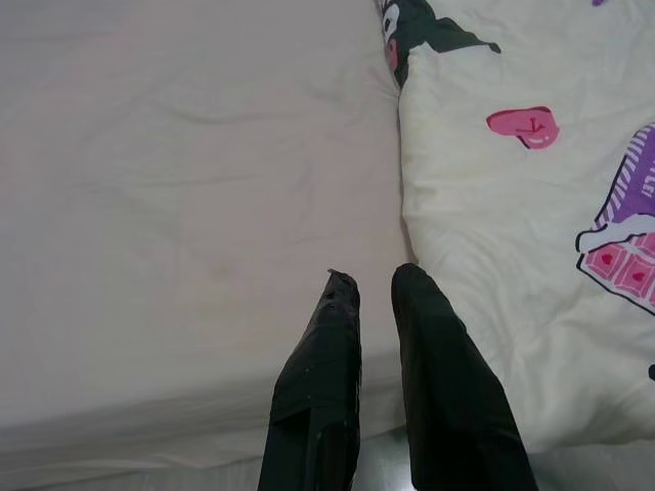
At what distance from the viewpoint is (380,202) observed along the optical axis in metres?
0.456

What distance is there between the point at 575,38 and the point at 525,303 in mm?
343

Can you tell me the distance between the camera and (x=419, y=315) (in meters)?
0.080

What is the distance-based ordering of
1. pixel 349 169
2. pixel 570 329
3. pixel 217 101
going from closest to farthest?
pixel 570 329 < pixel 349 169 < pixel 217 101

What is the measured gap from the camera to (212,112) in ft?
1.881

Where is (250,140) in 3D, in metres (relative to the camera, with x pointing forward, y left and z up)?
(0.535, 0.104, 0.134)

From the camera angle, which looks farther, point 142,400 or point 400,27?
point 400,27

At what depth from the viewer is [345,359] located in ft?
0.233

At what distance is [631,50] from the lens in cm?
45.4

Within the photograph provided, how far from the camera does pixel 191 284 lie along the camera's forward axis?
0.444m

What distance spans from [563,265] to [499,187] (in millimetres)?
89

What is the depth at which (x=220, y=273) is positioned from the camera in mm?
446

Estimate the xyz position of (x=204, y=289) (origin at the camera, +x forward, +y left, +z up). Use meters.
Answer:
(0.439, 0.134, -0.046)

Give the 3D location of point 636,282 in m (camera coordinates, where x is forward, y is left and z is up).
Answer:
(0.326, -0.235, -0.028)

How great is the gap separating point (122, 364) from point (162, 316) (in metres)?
0.058

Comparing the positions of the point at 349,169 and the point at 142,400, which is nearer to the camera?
the point at 142,400

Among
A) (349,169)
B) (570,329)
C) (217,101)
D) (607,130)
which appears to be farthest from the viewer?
(217,101)

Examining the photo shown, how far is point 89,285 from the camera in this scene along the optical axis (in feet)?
1.497

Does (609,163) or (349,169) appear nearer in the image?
(609,163)

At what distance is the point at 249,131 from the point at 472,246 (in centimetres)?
32.9

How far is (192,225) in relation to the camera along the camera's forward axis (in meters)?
0.480

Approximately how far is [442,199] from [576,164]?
125 millimetres

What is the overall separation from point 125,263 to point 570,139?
0.476m
